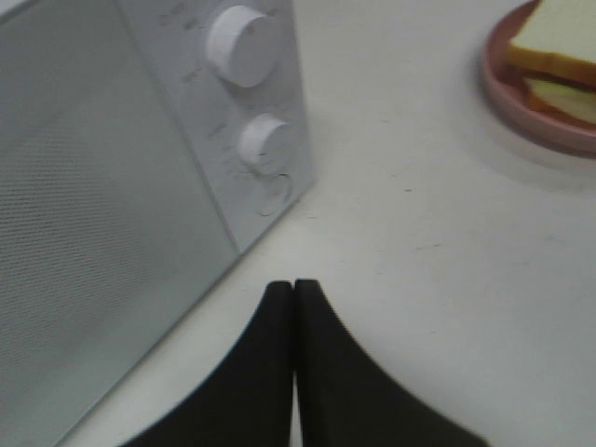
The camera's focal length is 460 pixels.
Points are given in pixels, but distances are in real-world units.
| straight-line distance pixel x=286, y=369 to pixel x=318, y=26 | 50.2 centimetres |
| distance from camera to pixel x=318, y=26 | 52.9 centimetres |
| closer to viewer pixel x=197, y=71 vs pixel x=286, y=369 | Pixel x=286, y=369 |
| pixel x=37, y=85 vs pixel x=151, y=305 closest | Pixel x=37, y=85 |
| real distance pixel x=37, y=85 to pixel x=127, y=218 | 8.1 centimetres |
| pixel x=544, y=317 → pixel x=151, y=305 length | 25.1 centimetres |
| distance camera to pixel x=544, y=317 | 30.0 centimetres |
| pixel x=127, y=218 camera range | 23.0 centimetres |
